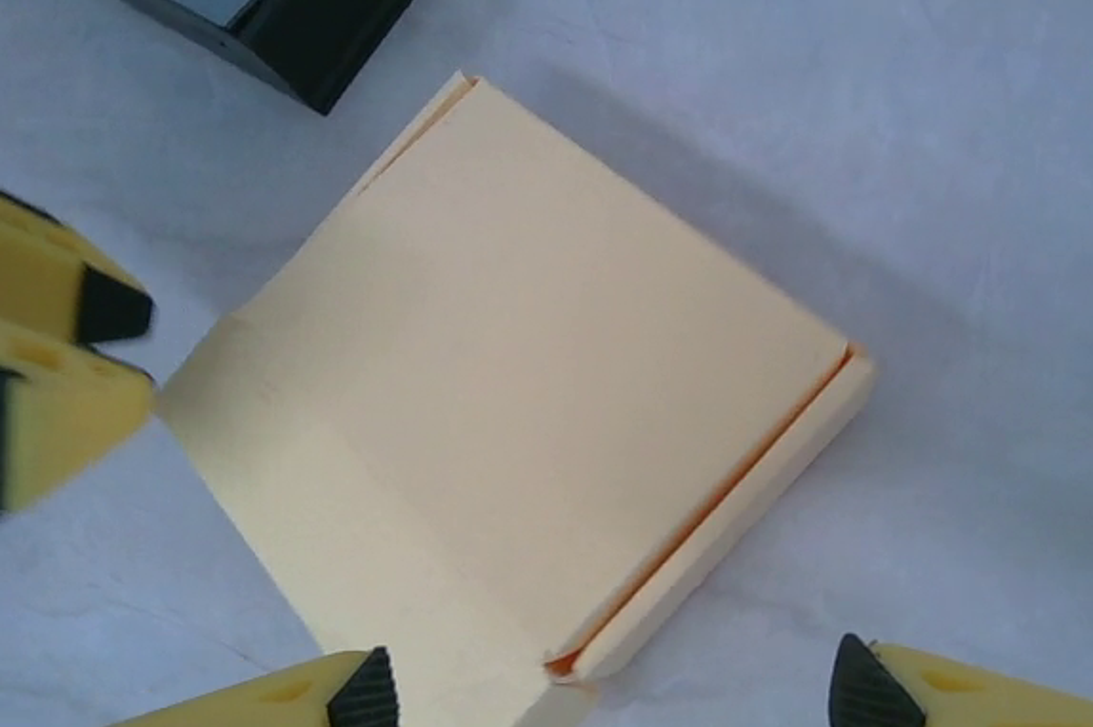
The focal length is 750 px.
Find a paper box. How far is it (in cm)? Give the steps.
Pixel: (515, 423)
Edge pixels: (305, 624), (675, 215)
Span in pixels = sqrt((675 - 305)^2 + (624 - 215)^2) = 552 px
True span: about 14.1 cm
Depth = focal length * true span / span in pixels = 750 * 14.1 / 552 = 19.2 cm
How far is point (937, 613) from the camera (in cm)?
19.1
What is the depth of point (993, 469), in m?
0.20
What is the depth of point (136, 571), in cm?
26.8
